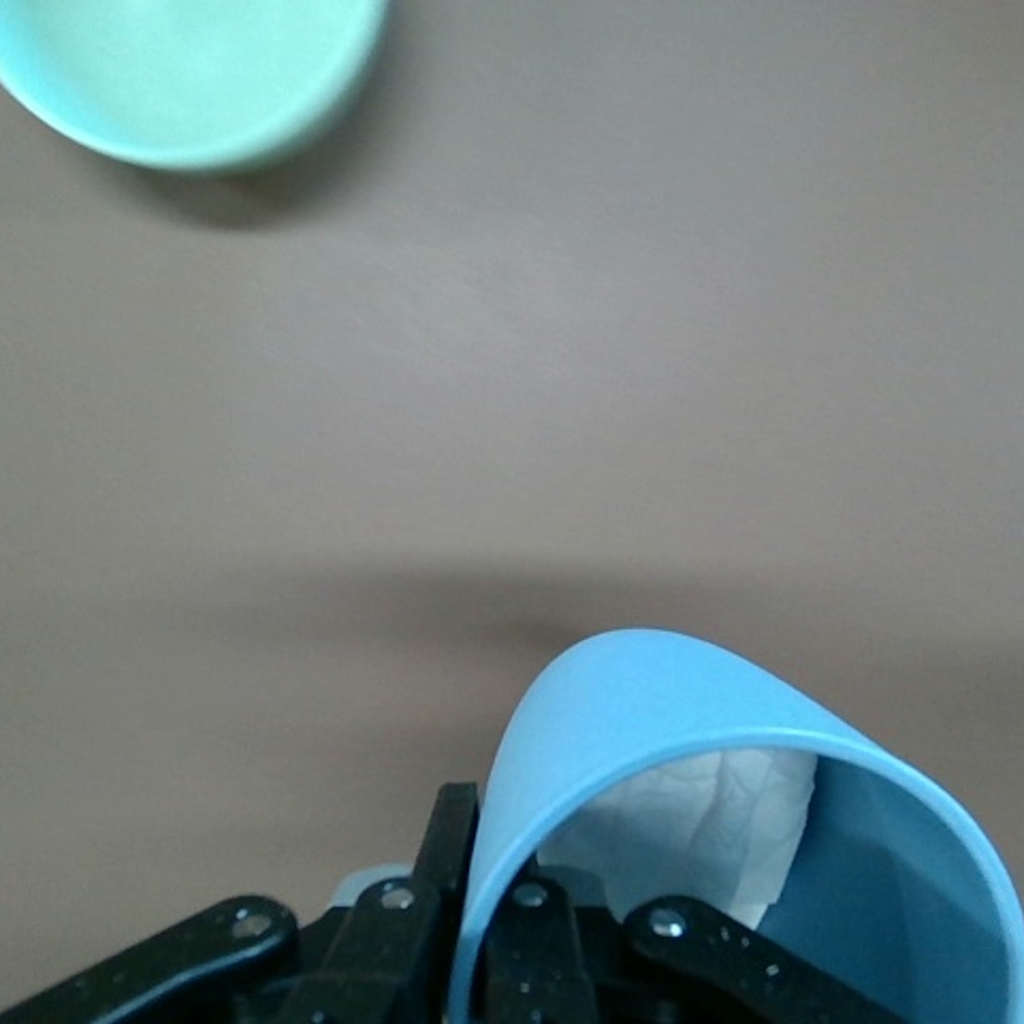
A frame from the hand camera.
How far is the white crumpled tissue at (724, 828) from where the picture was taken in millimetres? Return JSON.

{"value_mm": 166}

